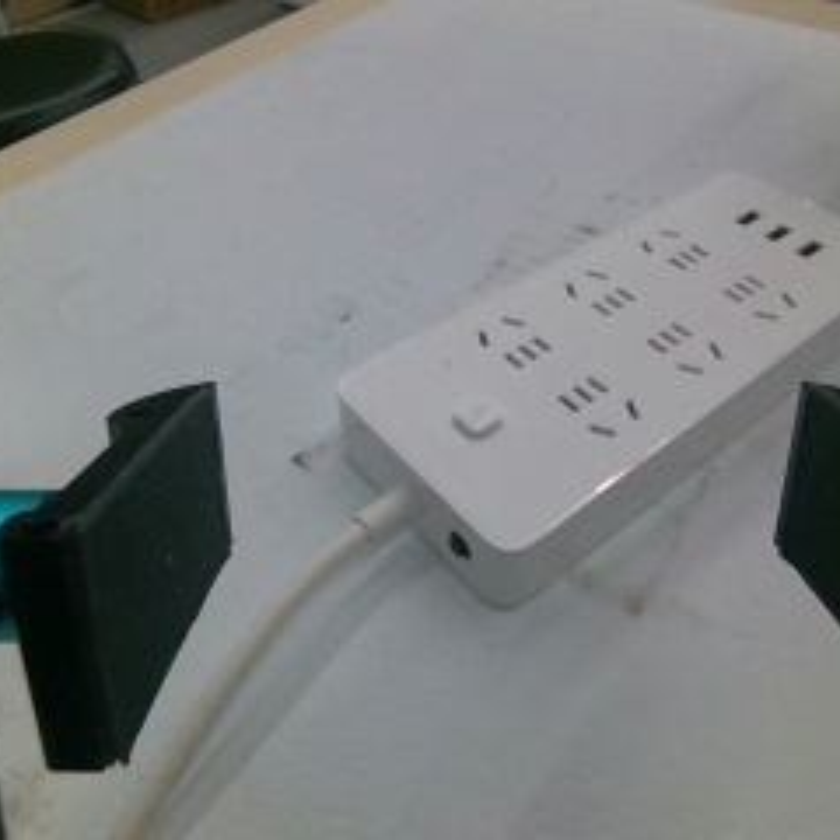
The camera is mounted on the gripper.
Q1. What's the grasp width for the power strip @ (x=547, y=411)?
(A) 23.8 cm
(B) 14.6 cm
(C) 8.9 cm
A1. (C) 8.9 cm

